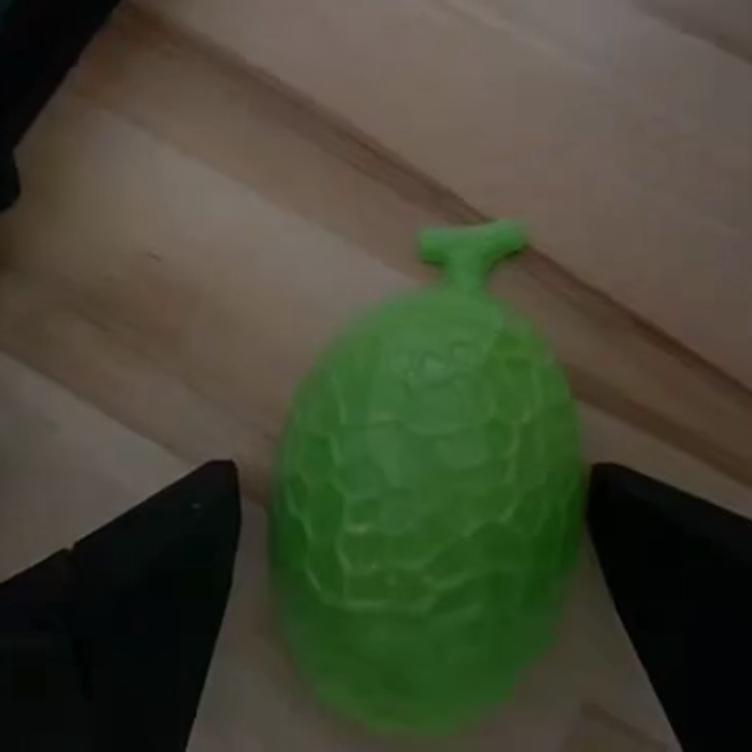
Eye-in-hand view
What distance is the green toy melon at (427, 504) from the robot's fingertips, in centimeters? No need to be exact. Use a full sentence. Measured from the fingertips, the green toy melon at (427, 504) is 2 centimeters away.
